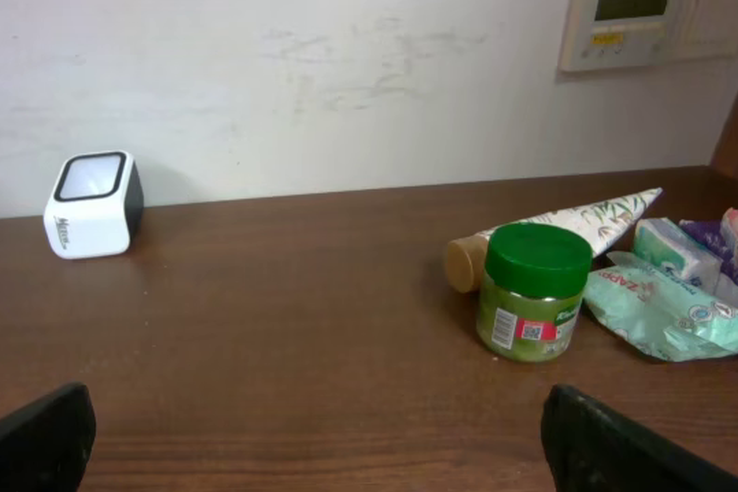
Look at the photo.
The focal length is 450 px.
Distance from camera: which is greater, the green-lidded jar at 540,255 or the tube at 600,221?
the tube
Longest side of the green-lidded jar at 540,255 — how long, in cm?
10.0 centimetres
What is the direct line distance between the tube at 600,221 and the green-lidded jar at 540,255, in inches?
6.6 inches
